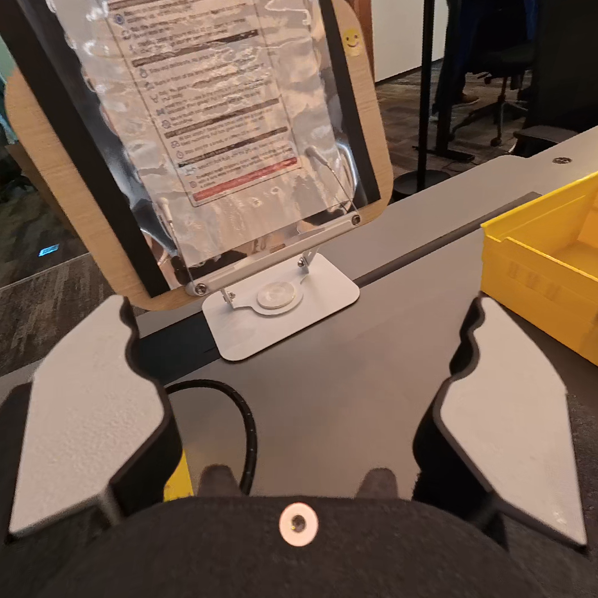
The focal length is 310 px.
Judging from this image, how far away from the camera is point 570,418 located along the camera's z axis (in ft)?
0.23

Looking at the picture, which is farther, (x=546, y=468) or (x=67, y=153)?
(x=67, y=153)

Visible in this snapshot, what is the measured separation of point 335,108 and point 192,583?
1.291 ft

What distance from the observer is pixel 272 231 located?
13.75 inches

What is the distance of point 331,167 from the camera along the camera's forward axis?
358mm

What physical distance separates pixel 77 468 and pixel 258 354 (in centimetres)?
37.1

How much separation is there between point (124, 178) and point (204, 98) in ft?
0.35

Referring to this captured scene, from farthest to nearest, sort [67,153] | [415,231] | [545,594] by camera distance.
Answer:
[415,231], [67,153], [545,594]

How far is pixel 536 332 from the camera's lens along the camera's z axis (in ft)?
1.21

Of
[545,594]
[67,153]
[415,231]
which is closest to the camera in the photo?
[545,594]

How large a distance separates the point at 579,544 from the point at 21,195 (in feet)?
19.41

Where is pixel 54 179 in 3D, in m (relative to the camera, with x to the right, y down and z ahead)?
(-0.213, -0.105, 0.279)

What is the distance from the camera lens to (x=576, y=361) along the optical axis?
13.10 inches

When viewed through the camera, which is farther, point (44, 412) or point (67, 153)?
point (67, 153)

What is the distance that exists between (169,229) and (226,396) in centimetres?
20.8

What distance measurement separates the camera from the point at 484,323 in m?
0.10

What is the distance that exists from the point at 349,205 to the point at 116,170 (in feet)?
0.79

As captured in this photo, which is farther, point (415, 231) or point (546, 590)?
point (415, 231)

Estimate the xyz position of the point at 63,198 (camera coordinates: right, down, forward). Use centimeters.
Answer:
(-20.9, -8.9, 28.5)

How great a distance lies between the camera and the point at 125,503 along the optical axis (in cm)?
6.0

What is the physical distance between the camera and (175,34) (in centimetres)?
27.9

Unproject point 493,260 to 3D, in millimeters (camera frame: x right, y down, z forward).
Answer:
(239, -48, 383)

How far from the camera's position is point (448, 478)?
2.53 inches
